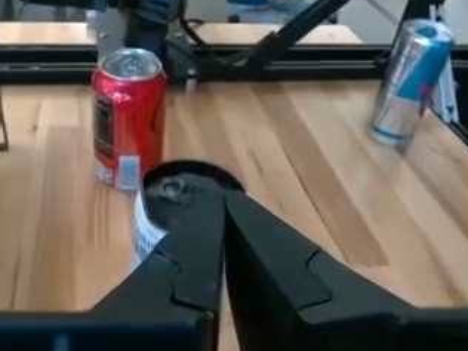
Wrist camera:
Input: Is a gripper opening of 3 centimetres too small to fit around the slim silver-and-blue canned beverage at [419, 57]?
Output: Yes
Input: Is the slim silver-and-blue canned beverage at [419, 57] on the right-hand or left-hand side of the red can at [129, 83] in this picture?
Output: right
Input: Would the red can at [129, 83] be narrow enough for fingers opened to 3 centimetres?
Output: No
